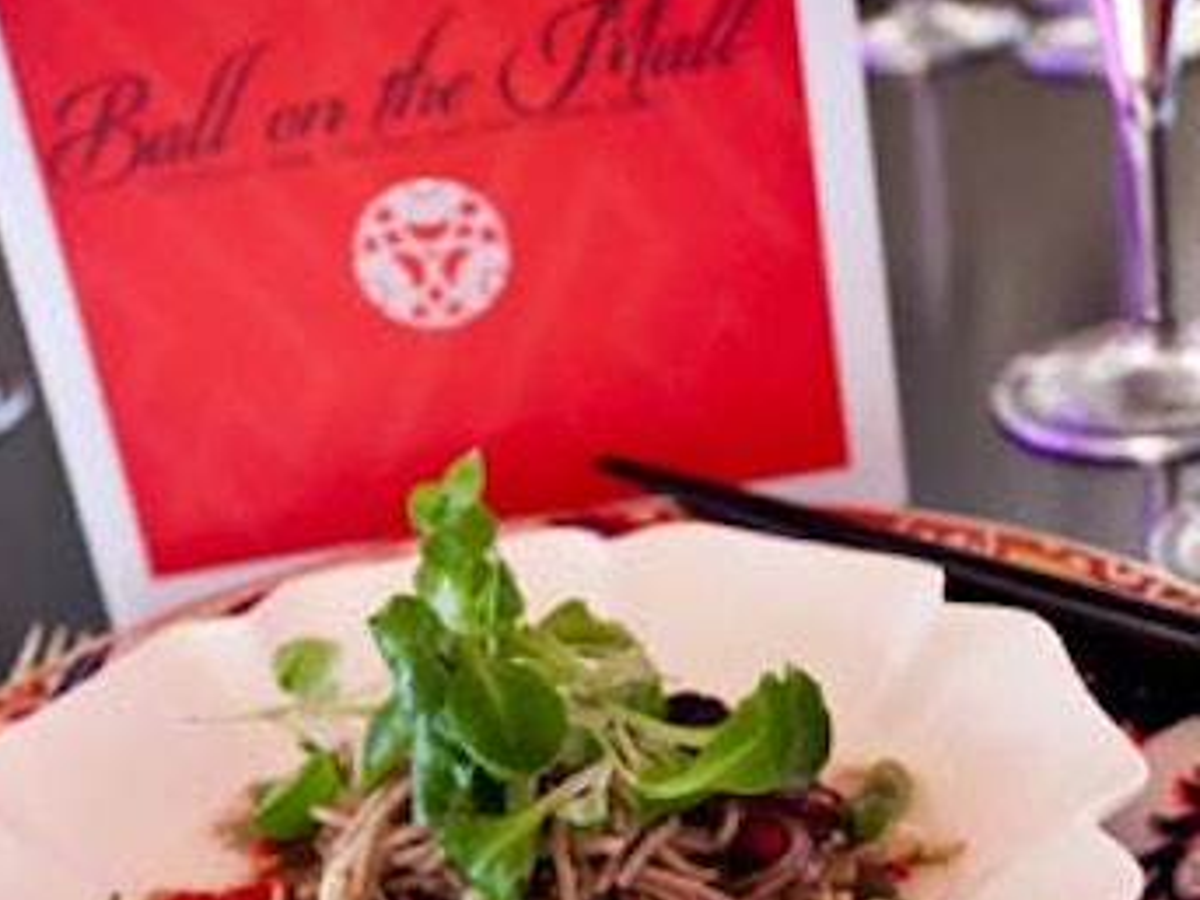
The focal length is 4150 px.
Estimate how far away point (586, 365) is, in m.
0.76
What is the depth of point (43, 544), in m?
0.87
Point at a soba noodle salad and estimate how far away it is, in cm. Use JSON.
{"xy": [526, 887], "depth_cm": 62.3}
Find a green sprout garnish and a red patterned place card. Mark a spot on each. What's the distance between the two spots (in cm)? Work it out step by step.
Green sprout garnish: pixel (526, 709), depth ≈ 62.0 cm
Red patterned place card: pixel (425, 96), depth ≈ 74.5 cm
Difference in the image plane ≈ 10.9 cm
Depth difference = 74.5 - 62.0 = 12.5 cm
Total distance = √(difference in the image plane² + depth difference²) = √(10.9² + 12.5²) = 16.6 cm
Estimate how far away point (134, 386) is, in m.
0.77
